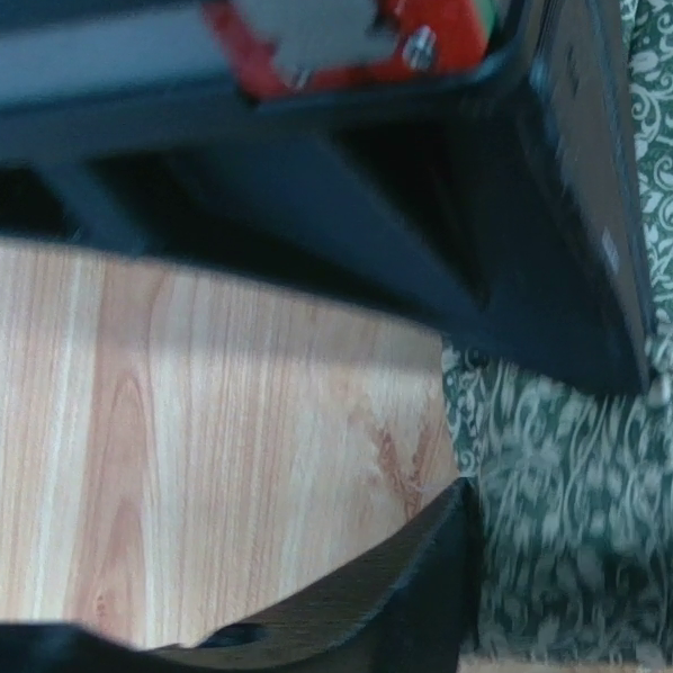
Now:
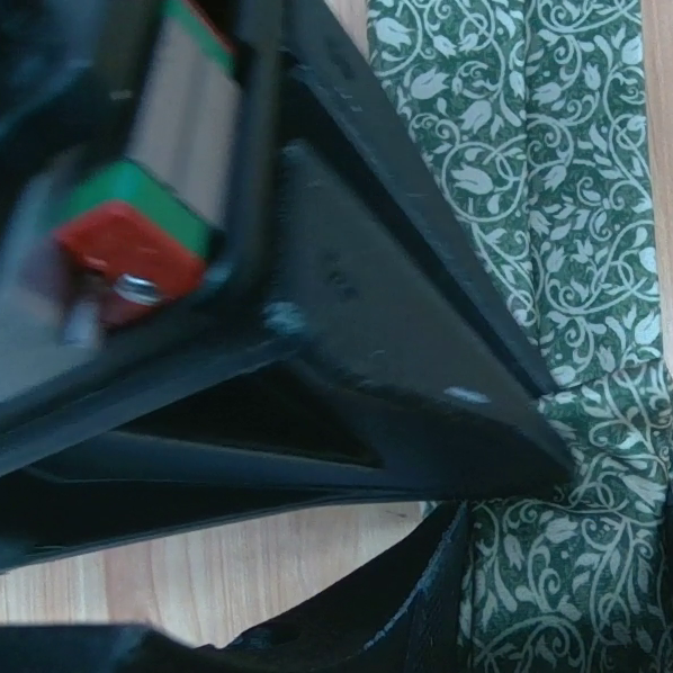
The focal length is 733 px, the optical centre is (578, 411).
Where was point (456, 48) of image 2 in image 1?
out of view
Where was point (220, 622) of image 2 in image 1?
[214, 398]
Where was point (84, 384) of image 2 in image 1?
moved
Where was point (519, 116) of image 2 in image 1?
out of view
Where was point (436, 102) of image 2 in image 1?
out of view
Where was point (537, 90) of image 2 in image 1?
out of view
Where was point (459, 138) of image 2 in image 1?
out of view
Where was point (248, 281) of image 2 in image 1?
moved
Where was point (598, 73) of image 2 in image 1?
out of view
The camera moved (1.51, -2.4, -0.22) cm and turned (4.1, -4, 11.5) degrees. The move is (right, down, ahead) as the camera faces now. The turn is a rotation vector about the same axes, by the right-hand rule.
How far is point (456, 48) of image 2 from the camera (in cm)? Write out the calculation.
In image 1: out of view, so can't triangulate
Estimated depth ≈ 13.9 cm
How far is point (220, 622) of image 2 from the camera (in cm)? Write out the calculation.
In image 1: (214, 398)
Lens distortion: small
Without the rotation = (214, 398) rotated by (-4.1, 4, -11.5) degrees = (284, 516)
Disparity in y = 516 - 622 = -106 px
Pixels from centre = 516 - 411 = 105 px
Depth = (focal length × move down - pixels from centre × move ahead) / disparity = (733 × (-2.4) - 105 × (-0.22)) / (-106) = (-1759.2 - (-23.1)) / (-106) = -1736.1 / (-106) = 16.4 cm
